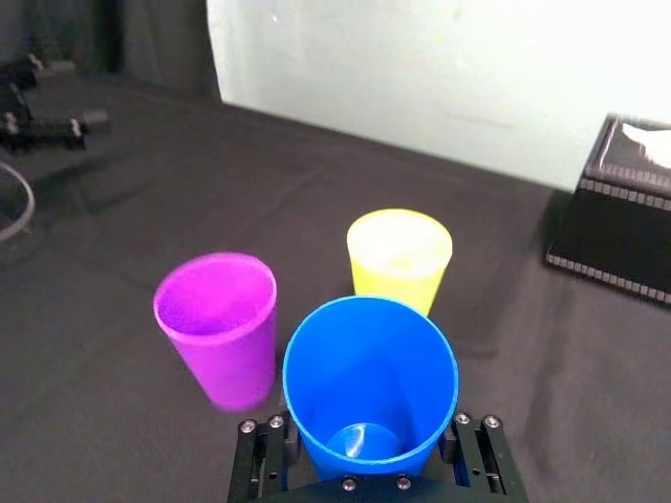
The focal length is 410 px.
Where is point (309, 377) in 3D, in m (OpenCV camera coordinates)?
(-0.012, 0.050, 0.172)

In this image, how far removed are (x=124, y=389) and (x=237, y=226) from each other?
185 mm

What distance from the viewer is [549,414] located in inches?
10.00

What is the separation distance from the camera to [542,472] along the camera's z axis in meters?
0.228

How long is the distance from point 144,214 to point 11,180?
0.189 m

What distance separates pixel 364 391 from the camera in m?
0.188

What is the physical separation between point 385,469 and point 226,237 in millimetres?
302

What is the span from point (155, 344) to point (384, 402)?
0.188 metres

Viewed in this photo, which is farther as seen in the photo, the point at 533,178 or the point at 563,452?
the point at 533,178

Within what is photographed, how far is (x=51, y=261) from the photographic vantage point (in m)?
0.367

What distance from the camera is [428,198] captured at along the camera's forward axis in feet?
1.453

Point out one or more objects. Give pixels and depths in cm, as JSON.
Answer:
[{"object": "purple cup", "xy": [217, 315], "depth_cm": 26.2}]

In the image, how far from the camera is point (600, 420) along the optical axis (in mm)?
251

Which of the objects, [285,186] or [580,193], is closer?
[580,193]

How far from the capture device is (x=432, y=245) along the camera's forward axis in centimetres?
26.6

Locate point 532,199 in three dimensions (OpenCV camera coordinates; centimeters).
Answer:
(20.7, -6.3, 44.2)

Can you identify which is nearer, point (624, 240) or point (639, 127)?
point (624, 240)

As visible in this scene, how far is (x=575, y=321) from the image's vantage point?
31.2 centimetres
